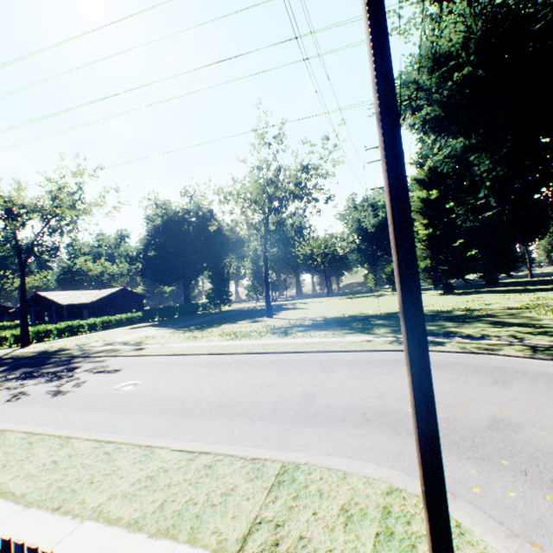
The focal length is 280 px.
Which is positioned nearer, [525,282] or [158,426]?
[158,426]

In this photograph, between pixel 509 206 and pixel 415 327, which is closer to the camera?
pixel 415 327

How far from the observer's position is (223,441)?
6445mm

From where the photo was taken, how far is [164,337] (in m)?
25.9

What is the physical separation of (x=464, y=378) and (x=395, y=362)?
8.78 feet

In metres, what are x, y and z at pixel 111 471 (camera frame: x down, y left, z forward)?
(3.88, 3.28, 5.51)

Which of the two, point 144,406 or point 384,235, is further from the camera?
point 384,235

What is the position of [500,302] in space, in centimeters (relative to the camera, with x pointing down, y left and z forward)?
(250, -2130, 2627)

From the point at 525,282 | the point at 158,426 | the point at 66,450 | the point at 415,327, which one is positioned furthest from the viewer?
the point at 525,282

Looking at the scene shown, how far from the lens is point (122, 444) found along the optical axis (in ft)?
21.4

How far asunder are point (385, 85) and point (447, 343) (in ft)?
43.1

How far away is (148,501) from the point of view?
4.57m

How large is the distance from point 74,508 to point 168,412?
3816mm

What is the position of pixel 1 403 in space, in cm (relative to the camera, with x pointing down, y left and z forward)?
(503, 1094, 1099)

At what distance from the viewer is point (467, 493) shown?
416 centimetres

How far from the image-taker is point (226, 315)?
44906 millimetres

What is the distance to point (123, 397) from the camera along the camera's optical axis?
10211mm

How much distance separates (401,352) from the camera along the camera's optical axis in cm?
1252

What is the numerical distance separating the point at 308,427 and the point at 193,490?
2942mm

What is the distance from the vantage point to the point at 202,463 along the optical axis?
5.46 m

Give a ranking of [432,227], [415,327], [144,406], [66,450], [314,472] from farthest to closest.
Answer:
[432,227] → [144,406] → [66,450] → [314,472] → [415,327]

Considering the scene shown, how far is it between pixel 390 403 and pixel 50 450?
8.52 meters

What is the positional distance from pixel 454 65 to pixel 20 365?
42.9 m
